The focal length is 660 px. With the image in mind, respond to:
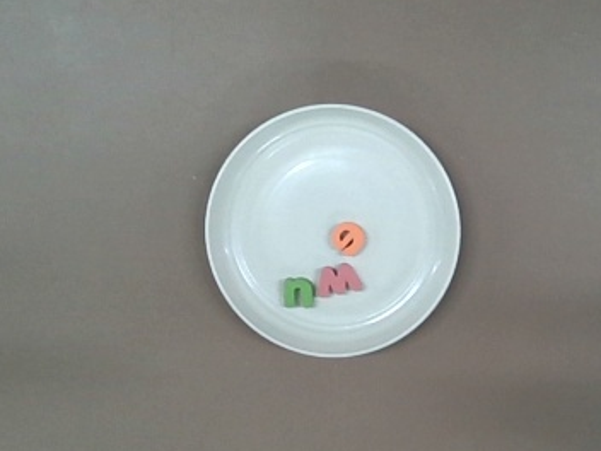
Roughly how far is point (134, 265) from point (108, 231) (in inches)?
1.35

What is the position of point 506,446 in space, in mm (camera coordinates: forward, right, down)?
(542, 176, 190)

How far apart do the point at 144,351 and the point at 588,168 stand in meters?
0.40

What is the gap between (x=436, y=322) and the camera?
537 millimetres

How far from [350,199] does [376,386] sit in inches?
6.33

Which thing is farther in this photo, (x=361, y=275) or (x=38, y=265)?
(x=38, y=265)

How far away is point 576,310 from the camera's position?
1.714 ft

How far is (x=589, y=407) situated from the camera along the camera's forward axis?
1.737 feet

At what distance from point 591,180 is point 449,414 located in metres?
0.23

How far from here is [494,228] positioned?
52.4 cm

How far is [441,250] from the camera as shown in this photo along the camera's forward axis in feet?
1.69

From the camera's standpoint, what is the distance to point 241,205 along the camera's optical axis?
533 mm

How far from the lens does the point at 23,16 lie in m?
0.55

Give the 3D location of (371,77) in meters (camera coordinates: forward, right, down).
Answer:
(0.523, 0.056, -0.115)

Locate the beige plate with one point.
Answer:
(265,183)

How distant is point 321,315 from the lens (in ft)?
1.77
